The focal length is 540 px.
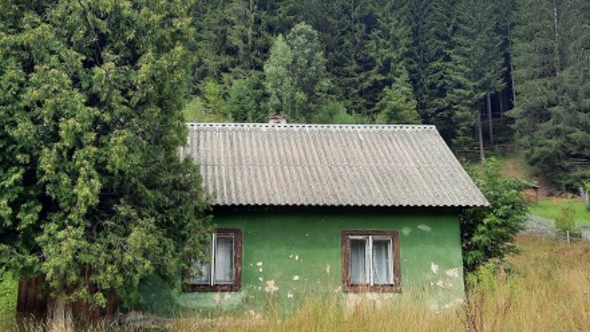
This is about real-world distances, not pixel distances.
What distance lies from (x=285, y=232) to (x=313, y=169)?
1.89 metres

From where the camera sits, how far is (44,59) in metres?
6.97

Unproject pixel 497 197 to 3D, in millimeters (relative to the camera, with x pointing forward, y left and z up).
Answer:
(13407, -4792, -727)

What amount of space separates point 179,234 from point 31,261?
2.14 metres

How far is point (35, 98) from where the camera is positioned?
6642mm

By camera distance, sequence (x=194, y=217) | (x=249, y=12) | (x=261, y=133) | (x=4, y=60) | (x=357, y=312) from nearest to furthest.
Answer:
1. (x=357, y=312)
2. (x=4, y=60)
3. (x=194, y=217)
4. (x=261, y=133)
5. (x=249, y=12)

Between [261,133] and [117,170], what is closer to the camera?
[117,170]

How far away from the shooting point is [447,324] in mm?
5540

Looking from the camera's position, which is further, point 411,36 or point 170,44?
point 411,36

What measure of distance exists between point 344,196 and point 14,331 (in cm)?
678

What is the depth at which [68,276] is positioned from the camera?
6.50 m

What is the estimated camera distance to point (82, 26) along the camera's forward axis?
7.19 meters

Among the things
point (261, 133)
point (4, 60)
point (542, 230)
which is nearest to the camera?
point (4, 60)

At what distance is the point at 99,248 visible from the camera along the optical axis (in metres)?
6.68

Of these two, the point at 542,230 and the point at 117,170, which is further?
the point at 542,230

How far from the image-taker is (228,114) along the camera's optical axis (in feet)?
109

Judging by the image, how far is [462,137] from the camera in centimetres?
4561

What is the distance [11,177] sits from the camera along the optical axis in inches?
260

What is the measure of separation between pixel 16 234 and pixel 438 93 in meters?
44.9

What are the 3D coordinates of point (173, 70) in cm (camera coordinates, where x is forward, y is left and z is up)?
(769, 178, 140)

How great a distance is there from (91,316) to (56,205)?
1898 millimetres

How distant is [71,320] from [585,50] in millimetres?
47304

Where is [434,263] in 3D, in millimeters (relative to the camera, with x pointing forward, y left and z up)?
(11736, -2887, -2014)
